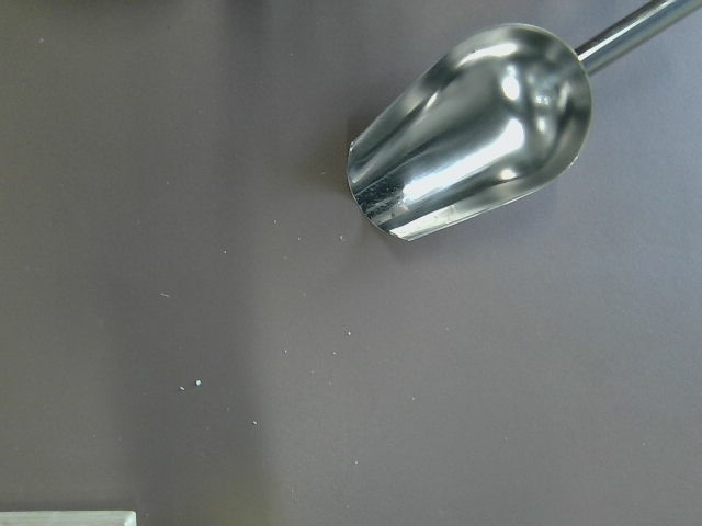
Quick one: depth of the metal scoop near 471,133 (centimetres)? Number only.
Answer: 30.5
Estimate depth: the point at 35,493. Use centimetres. Number only.
Answer: 32.7
the camera and the point at 655,223 less than 20 cm apart? Yes or no?
Answer: No.
Can you estimate how far the metal scoop near 471,133 is from the point at 655,223 (centimetres)? Number only.
Answer: 14.8
How far from the point at 35,493 is the point at 225,50 (centimetres)? Number only.
Answer: 31.1
What is the distance between the point at 392,482 and the point at 161,163, measured point to point (centimetres)? Number only.
Answer: 25.9
I'd like to know the distance between the point at 380,228 and the point at 466,321. Use centimetres. Number only.
Answer: 8.6
How far from the camera would you say the point at 161,163 is (centimetres)? Number only.
Answer: 32.1
